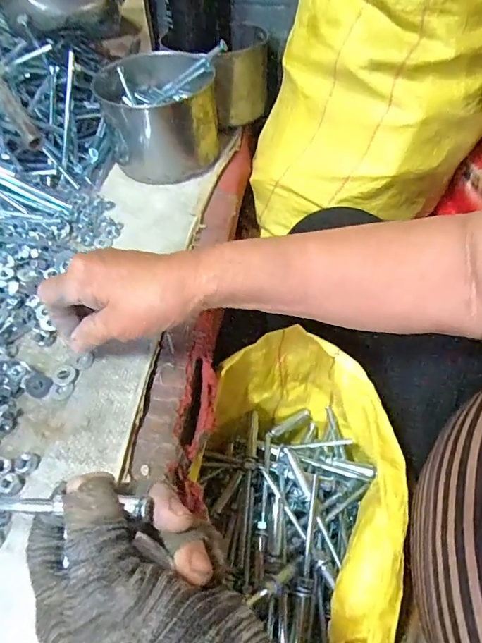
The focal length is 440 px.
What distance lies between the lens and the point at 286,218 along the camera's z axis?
1.790ft

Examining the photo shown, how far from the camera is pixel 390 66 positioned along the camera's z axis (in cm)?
42.7

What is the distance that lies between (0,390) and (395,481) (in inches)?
12.13

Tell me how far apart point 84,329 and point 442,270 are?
26.3cm

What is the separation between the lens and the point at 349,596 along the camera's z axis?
13.33 inches

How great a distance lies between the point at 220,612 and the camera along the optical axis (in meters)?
0.198

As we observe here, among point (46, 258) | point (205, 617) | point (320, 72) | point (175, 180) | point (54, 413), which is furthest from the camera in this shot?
point (175, 180)

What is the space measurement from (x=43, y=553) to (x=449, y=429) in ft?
0.920

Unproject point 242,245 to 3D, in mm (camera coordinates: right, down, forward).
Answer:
(1, -54, 316)

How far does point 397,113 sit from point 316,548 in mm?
423

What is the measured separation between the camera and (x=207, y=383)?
1.186ft

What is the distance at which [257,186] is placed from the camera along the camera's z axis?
21.97 inches

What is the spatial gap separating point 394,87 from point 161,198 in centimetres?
26.4

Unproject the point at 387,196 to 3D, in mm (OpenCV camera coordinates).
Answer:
(167, -142, 504)

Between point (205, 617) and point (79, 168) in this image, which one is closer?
point (205, 617)

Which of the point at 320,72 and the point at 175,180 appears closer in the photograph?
the point at 320,72

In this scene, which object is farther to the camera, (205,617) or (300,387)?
(300,387)

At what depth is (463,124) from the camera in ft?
1.528

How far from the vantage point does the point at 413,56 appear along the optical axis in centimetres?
42.0

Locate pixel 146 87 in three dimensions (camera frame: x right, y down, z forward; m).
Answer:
(-0.107, -0.265, 0.503)

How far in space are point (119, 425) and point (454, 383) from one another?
0.921 feet

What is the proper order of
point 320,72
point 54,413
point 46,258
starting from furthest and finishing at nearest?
point 320,72, point 46,258, point 54,413

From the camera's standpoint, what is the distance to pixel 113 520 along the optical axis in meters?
0.200
